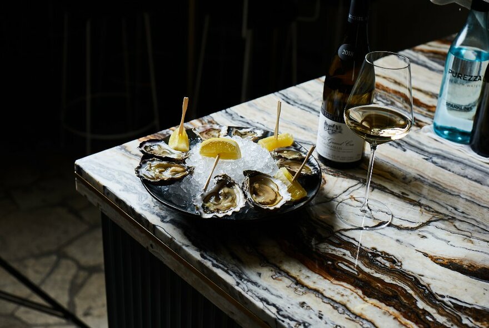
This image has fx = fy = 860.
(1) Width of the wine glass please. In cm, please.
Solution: 10 cm.
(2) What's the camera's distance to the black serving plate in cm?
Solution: 121 cm.
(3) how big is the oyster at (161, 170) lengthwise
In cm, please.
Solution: 9 cm.
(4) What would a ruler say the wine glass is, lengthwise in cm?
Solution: 26 cm.
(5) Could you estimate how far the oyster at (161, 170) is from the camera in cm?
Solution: 129 cm.
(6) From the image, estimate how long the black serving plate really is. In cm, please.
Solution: 25 cm.
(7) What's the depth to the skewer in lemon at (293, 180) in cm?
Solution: 125 cm.
